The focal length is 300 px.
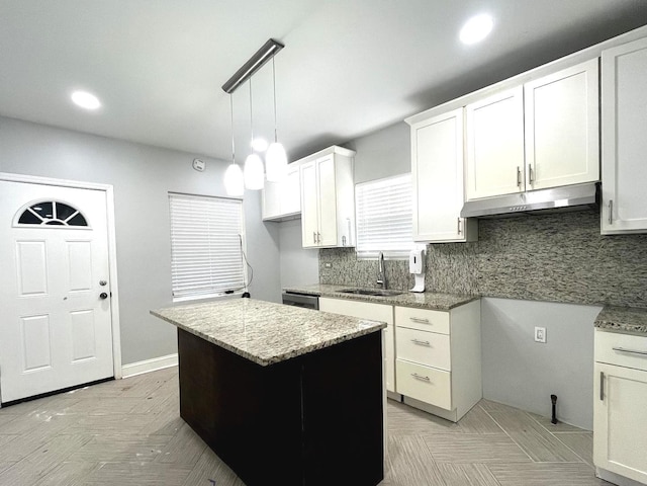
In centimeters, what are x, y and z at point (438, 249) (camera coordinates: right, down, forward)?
(111, 6, 291)

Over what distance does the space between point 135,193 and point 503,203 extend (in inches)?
149

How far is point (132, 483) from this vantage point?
1832 millimetres

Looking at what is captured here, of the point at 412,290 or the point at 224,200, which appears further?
the point at 224,200

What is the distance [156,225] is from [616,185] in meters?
4.22

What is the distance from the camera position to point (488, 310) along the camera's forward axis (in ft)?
8.58

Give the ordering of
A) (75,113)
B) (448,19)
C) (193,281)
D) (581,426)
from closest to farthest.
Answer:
1. (448,19)
2. (581,426)
3. (75,113)
4. (193,281)

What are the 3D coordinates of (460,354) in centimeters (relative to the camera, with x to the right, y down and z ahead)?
(108, 88, 239)

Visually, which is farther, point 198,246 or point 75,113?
point 198,246

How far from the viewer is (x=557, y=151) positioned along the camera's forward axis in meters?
1.96

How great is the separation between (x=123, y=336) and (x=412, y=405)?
318 cm

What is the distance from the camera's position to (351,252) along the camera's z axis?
3.77 m

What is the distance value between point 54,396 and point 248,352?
3140 millimetres

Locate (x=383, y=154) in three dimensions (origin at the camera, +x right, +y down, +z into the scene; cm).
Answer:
(67, -98, 335)

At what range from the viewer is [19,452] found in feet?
7.04

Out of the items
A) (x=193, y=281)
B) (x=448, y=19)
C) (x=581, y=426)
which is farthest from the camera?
(x=193, y=281)

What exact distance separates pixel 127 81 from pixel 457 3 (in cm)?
231

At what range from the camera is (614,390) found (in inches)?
64.2

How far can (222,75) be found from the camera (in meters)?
2.24

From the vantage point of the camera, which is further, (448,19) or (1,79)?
(1,79)

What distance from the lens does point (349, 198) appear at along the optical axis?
3.63 m

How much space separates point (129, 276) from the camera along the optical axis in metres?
3.49

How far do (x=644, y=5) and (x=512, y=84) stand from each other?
66cm
